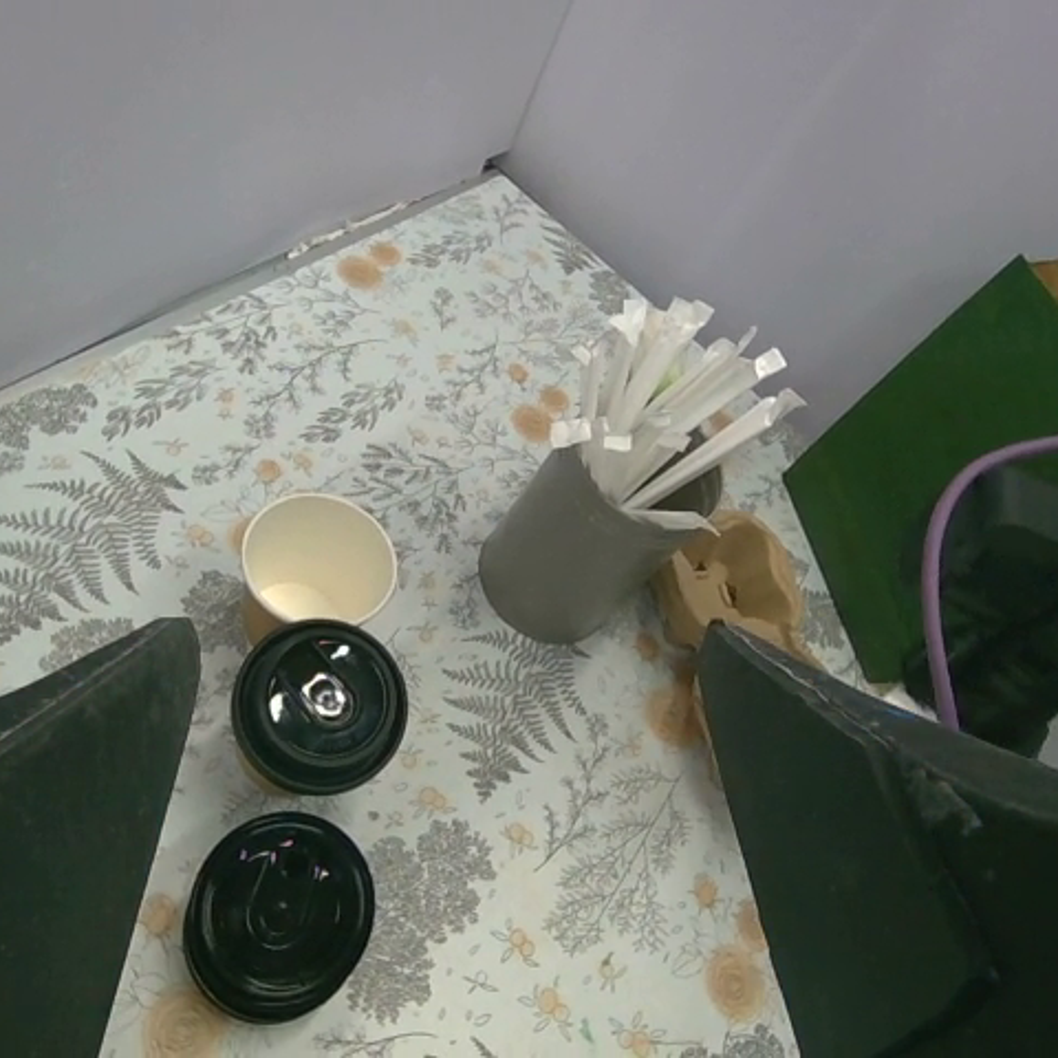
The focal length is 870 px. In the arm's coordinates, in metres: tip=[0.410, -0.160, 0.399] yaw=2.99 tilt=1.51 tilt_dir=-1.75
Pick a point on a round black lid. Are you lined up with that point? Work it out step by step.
Round black lid: at (281, 913)
Spot straight below the gripper: (222, 965)
Gap right in the picture ≈ 0.025 m
Gap up in the picture ≈ 0.026 m
Picture right, in the arm's axes = (cos(yaw), sin(yaw)) = (cos(2.99), sin(2.99)) = (-0.989, 0.151)
Picture up, in the arm's axes = (-sin(yaw), cos(yaw)) = (-0.151, -0.989)
Move = gap right · picture right + gap up · picture up = 0.025 · (-0.989, 0.151) + 0.026 · (-0.151, -0.989) = (-0.029, -0.022) m
Target = tip + move = (0.410, -0.160) + (-0.029, -0.022) = (0.381, -0.182) m
Length of the move = √((-0.029)² + (-0.022)²) = 0.036 m
Lined up (within 0.02 m)? 0.036 ≥ 0.02, so no
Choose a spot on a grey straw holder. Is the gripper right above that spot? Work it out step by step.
Grey straw holder: at (565, 556)
Spot straight below the gripper: (222, 965)
Gap right in the picture ≈ 0.168 m
Gap up in the picture ≈ 0.236 m
Picture right, in the arm's axes = (cos(yaw), sin(yaw)) = (cos(2.99), sin(2.99)) = (-0.989, 0.151)
Picture up, in the arm's axes = (-sin(yaw), cos(yaw)) = (-0.151, -0.989)
Move = gap right · picture right + gap up · picture up = 0.168 · (-0.989, 0.151) + 0.236 · (-0.151, -0.989) = (-0.202, -0.208) m
Target = tip + move = (0.410, -0.160) + (-0.202, -0.208) = (0.208, -0.368) m
Length of the move = √((-0.202)² + (-0.208)²) = 0.290 m
Lined up (within 0.02 m)? 0.290 ≥ 0.02, so no
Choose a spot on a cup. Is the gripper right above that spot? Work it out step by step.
Cup: at (314, 556)
Spot straight below the gripper: (222, 965)
Gap right in the picture ≈ 0.018 m
Gap up in the picture ≈ 0.226 m
Picture right, in the arm's axes = (cos(yaw), sin(yaw)) = (cos(2.99), sin(2.99)) = (-0.989, 0.151)
Picture up, in the arm's axes = (-sin(yaw), cos(yaw)) = (-0.151, -0.989)
Move = gap right · picture right + gap up · picture up = 0.018 · (-0.989, 0.151) + 0.226 · (-0.151, -0.989) = (-0.052, -0.221) m
Target = tip + move = (0.410, -0.160) + (-0.052, -0.221) = (0.358, -0.381) m
Length of the move = √((-0.052)² + (-0.221)²) = 0.227 m
Lined up (within 0.02 m)? 0.227 ≥ 0.02, so no
